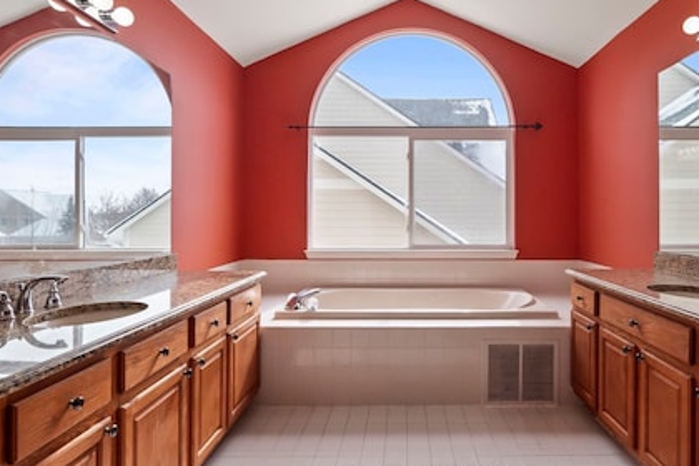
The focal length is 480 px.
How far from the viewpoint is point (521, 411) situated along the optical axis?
263 centimetres

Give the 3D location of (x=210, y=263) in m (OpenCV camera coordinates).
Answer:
(-0.92, 0.20, 3.47)

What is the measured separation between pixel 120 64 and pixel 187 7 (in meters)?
0.77

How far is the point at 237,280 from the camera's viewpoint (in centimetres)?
253

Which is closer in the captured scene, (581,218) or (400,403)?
(400,403)

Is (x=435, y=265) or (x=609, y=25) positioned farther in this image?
(x=435, y=265)

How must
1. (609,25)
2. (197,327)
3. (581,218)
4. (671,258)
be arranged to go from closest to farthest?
(197,327)
(671,258)
(609,25)
(581,218)

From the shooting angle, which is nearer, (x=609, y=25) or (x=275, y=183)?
(x=609, y=25)

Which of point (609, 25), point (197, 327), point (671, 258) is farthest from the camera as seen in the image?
point (609, 25)

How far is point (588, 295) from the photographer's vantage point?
2.42m

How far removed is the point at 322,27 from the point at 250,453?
9.94 feet

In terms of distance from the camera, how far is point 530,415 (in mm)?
2584

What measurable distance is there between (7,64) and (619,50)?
3.30 meters

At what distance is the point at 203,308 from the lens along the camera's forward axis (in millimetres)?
2102

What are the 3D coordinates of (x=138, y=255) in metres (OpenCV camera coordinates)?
(-1.04, 0.10, 2.62)

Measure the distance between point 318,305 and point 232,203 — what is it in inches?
40.6

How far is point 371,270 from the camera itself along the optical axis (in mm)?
3877

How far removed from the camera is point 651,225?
2.65 metres

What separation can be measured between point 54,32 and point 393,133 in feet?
7.83

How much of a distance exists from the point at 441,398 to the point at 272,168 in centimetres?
223

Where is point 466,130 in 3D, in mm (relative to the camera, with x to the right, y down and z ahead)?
(971, -843, 3825)

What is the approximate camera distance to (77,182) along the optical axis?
2.16m

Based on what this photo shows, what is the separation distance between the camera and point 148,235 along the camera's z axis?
2.80 m
